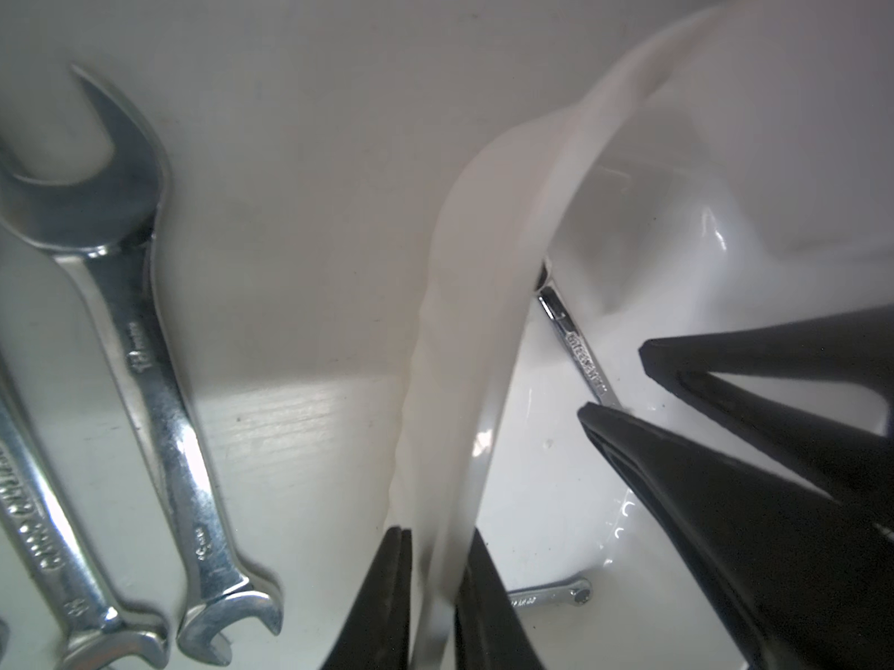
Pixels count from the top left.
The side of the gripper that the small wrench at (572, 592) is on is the right.
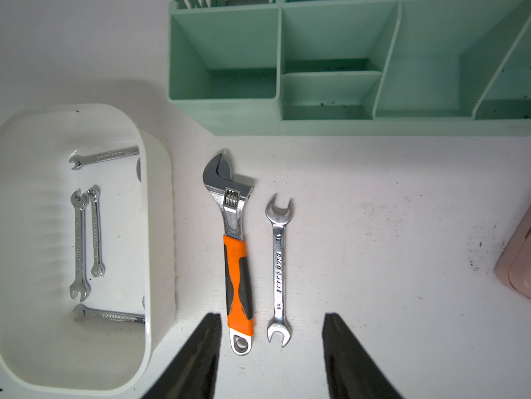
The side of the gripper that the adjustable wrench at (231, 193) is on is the left.
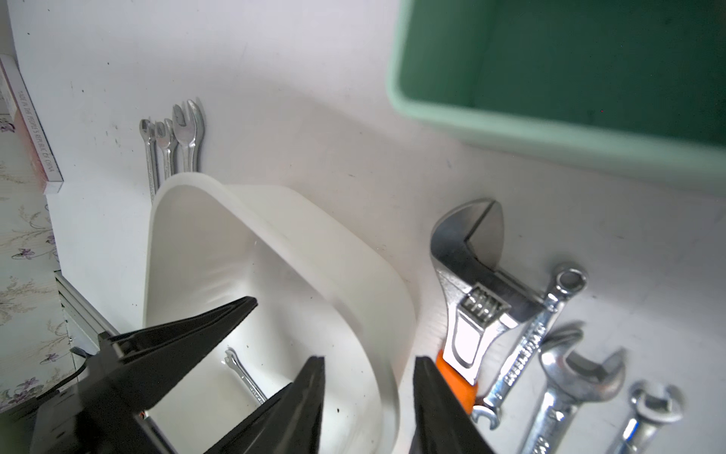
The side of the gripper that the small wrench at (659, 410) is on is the right.
